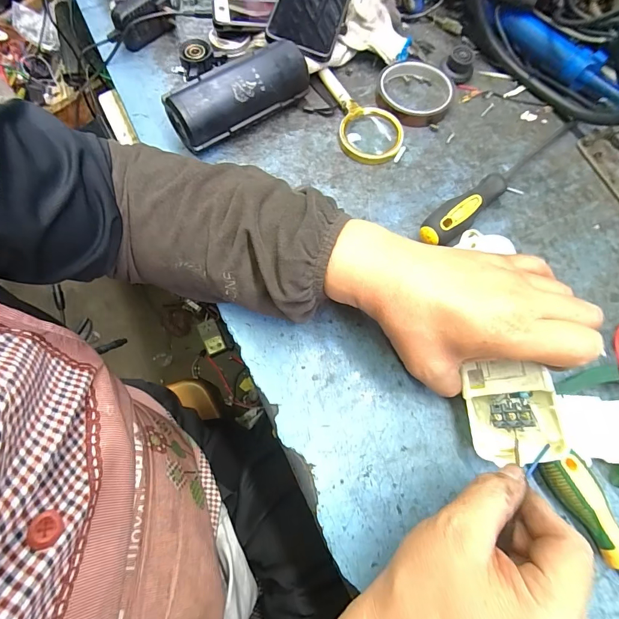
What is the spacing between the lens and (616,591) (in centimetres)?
25.1

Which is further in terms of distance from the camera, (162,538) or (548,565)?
(162,538)

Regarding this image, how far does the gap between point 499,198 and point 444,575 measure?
0.340 metres

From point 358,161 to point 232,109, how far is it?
140 mm

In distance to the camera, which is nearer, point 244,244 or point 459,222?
point 244,244

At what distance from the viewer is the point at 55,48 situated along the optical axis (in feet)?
2.019

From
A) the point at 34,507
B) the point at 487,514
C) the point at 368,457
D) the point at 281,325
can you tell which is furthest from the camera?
the point at 281,325

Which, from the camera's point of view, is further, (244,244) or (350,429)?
(350,429)

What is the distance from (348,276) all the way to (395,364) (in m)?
0.109

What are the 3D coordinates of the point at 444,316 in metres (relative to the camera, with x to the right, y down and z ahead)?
(0.085, 0.004, 0.224)

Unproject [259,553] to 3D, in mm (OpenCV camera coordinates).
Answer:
(-56, 270, 392)

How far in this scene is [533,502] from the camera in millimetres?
214

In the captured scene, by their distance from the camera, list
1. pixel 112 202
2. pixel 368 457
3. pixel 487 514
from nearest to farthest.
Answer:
pixel 487 514, pixel 112 202, pixel 368 457

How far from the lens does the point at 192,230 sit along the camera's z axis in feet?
0.842

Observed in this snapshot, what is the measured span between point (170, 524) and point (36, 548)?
0.147 m

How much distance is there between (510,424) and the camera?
0.814 feet

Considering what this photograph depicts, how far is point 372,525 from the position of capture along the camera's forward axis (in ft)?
0.851

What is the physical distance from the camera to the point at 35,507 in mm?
174

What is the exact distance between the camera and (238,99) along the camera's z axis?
1.171 feet

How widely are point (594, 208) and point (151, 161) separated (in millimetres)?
431

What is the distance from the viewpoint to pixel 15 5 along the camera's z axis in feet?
1.956

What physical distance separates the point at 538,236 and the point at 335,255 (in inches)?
9.78

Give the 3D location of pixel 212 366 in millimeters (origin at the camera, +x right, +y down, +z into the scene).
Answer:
(-309, 183, 1128)
